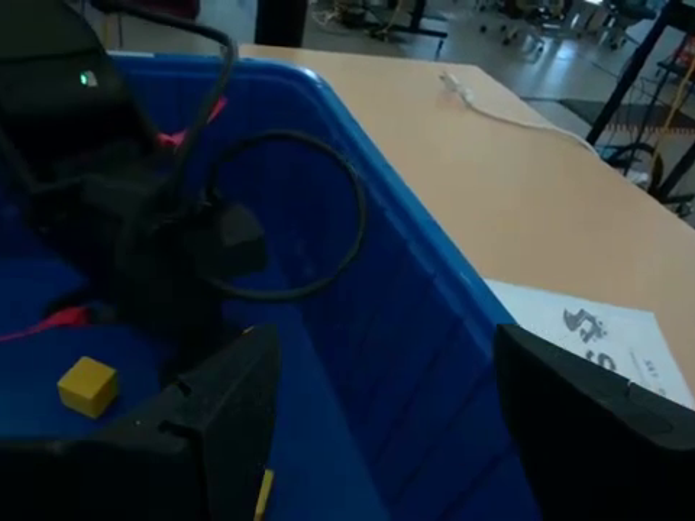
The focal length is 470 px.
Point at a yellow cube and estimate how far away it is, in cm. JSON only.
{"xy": [89, 390], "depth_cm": 35.2}
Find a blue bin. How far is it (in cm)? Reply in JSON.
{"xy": [394, 450], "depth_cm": 33.3}
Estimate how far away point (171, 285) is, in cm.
22.7
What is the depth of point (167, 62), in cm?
39.3
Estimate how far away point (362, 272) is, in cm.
35.0
